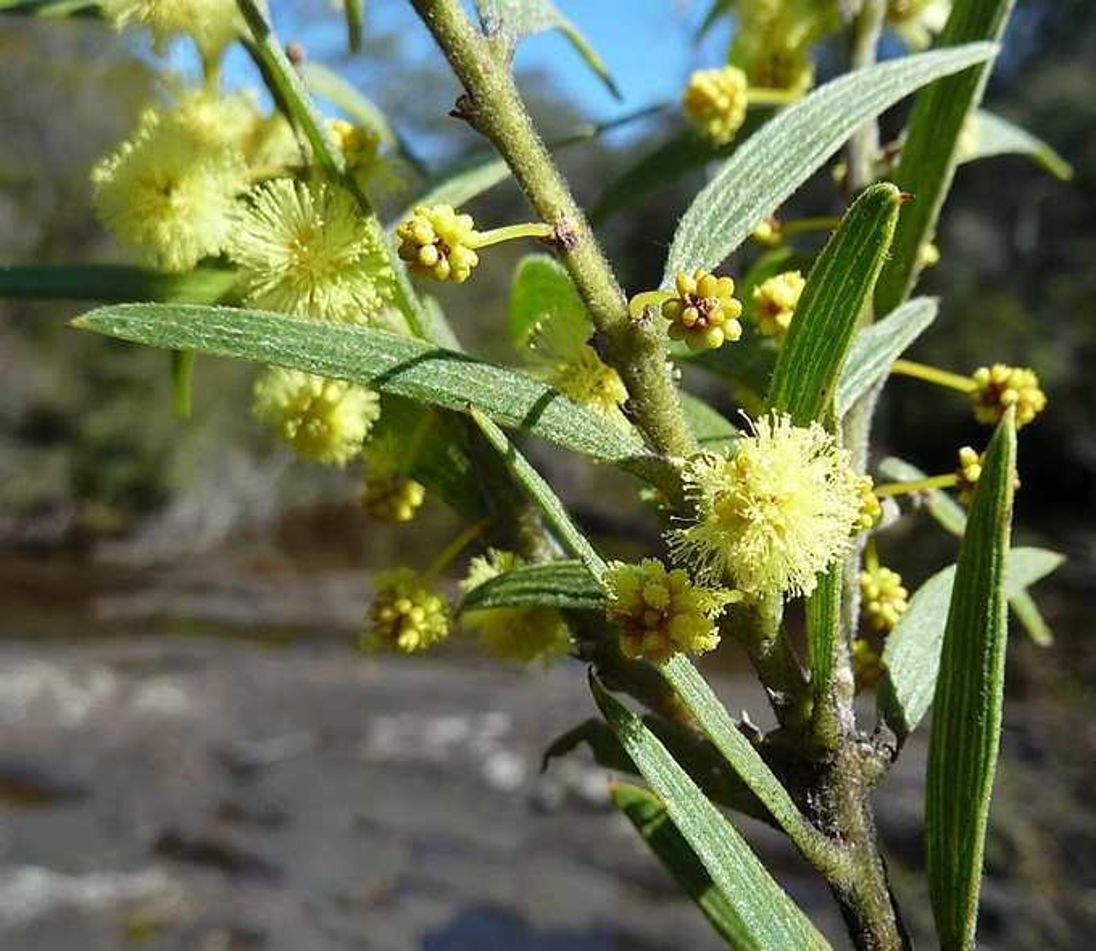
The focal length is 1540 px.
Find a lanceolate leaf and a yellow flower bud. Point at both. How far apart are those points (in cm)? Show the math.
Lanceolate leaf: at (382, 373), depth ≈ 7.3 cm
Yellow flower bud: at (663, 610), depth ≈ 7.2 cm
Difference in the image plane ≈ 1.7 cm
Depth difference = 7.3 - 7.2 = 0.1 cm
Straight-line distance = sqrt(difference in the image plane^2 + depth difference^2) = sqrt(1.7^2 + 0.1^2) = 1.7 cm
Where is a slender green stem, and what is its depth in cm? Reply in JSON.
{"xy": [934, 376], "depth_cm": 9.7}
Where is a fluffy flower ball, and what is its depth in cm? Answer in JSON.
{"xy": [771, 510], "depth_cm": 7.6}
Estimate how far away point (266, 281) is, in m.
0.088
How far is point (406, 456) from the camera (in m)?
0.091
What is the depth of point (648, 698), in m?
0.086
